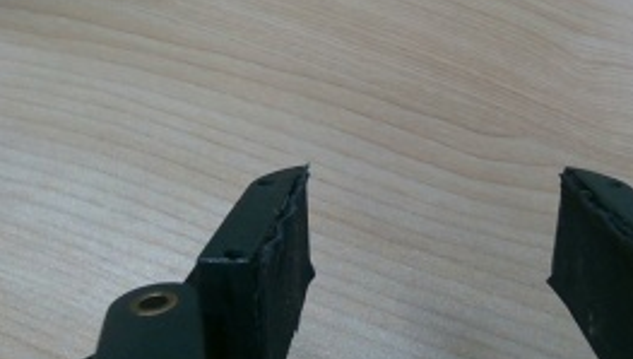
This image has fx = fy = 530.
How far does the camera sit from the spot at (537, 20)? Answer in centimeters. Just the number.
19.7
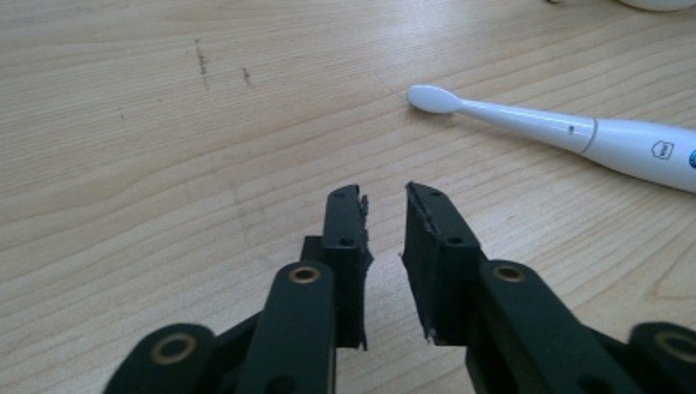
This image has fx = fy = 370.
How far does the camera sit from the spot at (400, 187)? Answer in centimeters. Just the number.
16.3
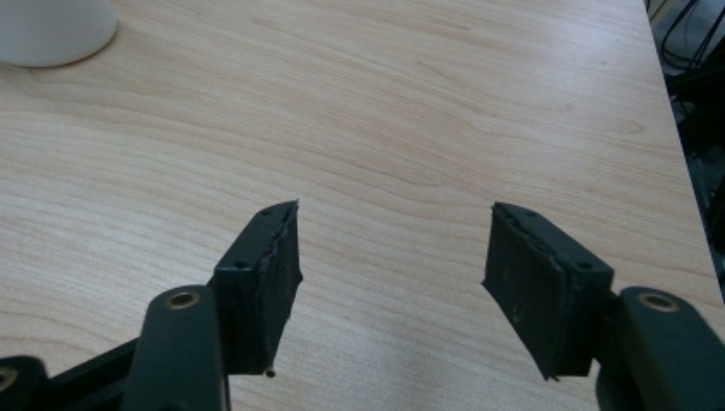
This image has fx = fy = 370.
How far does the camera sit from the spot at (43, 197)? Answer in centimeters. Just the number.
15.8
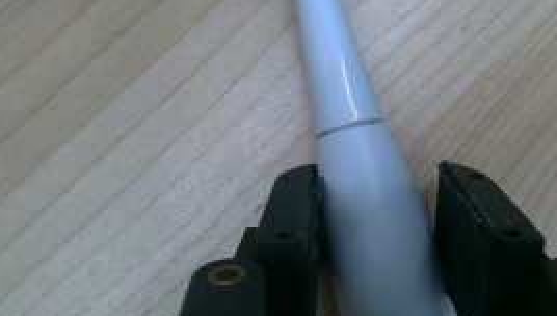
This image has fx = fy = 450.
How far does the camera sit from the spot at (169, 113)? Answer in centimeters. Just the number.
11.6
